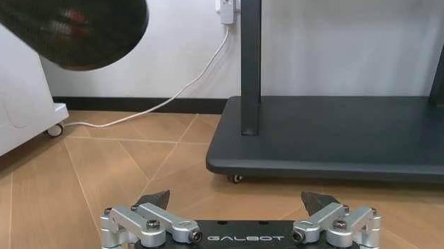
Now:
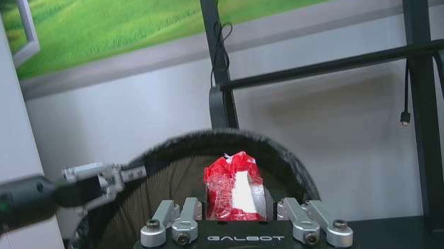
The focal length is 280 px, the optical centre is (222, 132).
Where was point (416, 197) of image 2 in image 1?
[425, 78]
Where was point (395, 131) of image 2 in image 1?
[430, 1]
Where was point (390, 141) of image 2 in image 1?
[419, 12]
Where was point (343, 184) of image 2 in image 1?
[356, 58]
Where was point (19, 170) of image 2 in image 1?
out of view
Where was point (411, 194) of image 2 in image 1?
[421, 75]
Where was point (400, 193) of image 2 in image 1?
[410, 73]
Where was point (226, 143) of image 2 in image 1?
out of view
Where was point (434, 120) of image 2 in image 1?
out of view
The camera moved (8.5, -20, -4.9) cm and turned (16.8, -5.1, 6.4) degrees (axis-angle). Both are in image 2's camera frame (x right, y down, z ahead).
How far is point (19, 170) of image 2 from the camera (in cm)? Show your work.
Match in image 1: out of view, so can't triangulate
Depth ≈ 82.0 cm
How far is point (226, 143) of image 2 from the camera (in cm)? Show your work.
Match in image 1: out of view, so can't triangulate
Depth ≈ 34.4 cm
